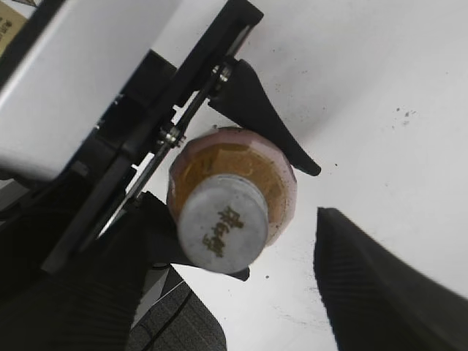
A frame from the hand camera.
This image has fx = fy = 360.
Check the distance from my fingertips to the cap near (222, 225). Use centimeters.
1.6
